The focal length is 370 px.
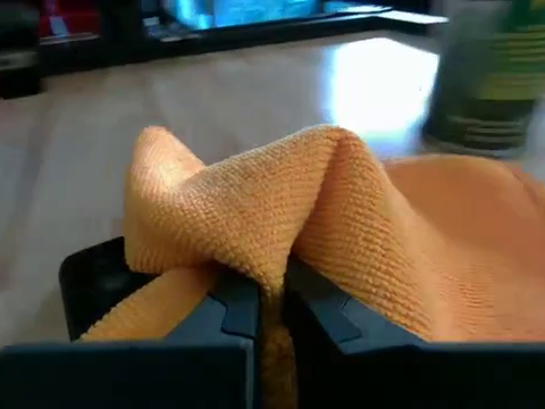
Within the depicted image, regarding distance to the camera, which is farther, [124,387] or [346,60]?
[346,60]

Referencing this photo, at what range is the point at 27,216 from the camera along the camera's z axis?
18.7 centimetres

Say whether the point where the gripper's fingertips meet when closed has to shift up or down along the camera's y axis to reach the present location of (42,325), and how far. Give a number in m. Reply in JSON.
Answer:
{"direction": "down", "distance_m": 0.027}

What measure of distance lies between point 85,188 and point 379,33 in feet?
1.561

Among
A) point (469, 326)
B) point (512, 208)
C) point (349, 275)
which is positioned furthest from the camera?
point (512, 208)

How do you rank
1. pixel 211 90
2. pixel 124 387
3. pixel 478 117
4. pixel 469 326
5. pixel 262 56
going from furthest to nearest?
pixel 262 56 > pixel 211 90 > pixel 478 117 > pixel 469 326 > pixel 124 387

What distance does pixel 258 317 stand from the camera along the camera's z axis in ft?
0.225

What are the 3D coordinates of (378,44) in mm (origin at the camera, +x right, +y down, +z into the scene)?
(134, -204, 481)

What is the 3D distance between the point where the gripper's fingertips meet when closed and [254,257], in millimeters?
24

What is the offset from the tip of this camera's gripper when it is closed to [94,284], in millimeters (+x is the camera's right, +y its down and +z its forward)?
(-70, 12, 26)

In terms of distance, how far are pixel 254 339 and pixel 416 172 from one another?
142 mm

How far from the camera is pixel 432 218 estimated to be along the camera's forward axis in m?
0.162

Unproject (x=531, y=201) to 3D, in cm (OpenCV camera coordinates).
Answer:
(10.9, -0.1, 16.4)

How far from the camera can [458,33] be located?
8.51 inches

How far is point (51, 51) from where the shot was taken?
1.343 ft

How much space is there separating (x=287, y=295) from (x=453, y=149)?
0.198m

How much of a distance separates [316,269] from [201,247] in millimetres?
31

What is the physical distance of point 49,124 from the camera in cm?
29.5

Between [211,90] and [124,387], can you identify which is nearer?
[124,387]

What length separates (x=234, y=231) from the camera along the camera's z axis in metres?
0.090

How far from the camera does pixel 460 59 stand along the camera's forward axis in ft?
0.717

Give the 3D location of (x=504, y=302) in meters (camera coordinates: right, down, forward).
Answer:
(0.081, 0.034, 0.134)

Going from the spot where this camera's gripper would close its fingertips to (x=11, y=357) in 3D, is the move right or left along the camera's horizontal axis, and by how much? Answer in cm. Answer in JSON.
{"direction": "left", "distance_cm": 2.5}

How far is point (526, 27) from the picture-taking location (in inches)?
7.54

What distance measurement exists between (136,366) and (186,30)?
53.5 cm

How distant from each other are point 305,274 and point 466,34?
0.633 ft

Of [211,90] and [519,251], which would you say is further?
[211,90]
